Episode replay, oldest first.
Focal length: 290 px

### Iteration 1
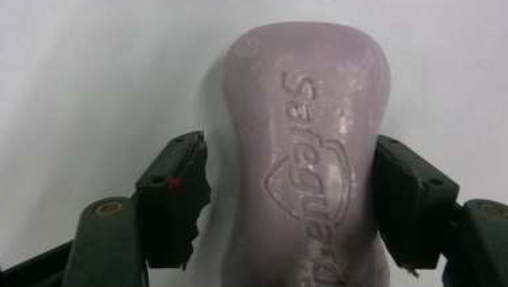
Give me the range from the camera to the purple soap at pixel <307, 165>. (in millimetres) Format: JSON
{"estimate_mm": 67}
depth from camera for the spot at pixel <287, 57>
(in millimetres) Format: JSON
{"estimate_mm": 69}
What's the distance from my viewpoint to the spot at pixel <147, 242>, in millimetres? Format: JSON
{"estimate_mm": 69}

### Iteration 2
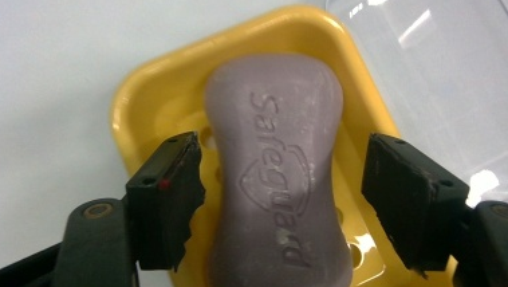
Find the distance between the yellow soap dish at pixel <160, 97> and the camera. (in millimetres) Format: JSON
{"estimate_mm": 113}
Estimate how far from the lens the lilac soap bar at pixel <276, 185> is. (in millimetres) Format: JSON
{"estimate_mm": 83}
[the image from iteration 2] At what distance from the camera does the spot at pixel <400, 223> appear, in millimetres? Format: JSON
{"estimate_mm": 76}
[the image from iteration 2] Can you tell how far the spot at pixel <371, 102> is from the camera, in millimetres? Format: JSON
{"estimate_mm": 104}
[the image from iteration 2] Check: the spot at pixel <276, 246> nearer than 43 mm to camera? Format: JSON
{"estimate": false}
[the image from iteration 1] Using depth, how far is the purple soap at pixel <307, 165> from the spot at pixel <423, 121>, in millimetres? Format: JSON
{"estimate_mm": 66}
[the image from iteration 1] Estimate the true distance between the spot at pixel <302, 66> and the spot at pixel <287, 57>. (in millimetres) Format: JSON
{"estimate_mm": 4}
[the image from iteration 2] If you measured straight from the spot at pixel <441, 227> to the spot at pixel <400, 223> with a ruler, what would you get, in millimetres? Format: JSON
{"estimate_mm": 11}
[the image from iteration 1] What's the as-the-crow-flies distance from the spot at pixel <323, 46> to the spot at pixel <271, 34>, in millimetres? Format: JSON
{"estimate_mm": 14}
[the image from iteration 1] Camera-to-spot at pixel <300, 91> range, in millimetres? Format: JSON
{"estimate_mm": 68}
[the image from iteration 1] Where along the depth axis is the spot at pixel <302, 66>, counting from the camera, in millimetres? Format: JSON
{"estimate_mm": 68}
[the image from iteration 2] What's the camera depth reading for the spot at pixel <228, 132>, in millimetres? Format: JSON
{"estimate_mm": 85}
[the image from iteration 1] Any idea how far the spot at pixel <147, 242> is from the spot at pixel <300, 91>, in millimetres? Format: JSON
{"estimate_mm": 51}
